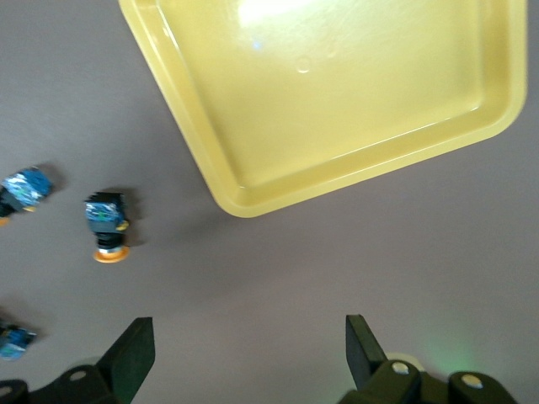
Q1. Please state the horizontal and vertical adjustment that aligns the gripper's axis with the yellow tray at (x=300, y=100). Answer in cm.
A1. Right: 4.3 centimeters, up: 14.6 centimeters.

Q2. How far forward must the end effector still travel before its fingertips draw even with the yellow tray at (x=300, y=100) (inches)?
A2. 7.6 inches.

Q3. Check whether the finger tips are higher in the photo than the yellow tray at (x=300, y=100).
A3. No.

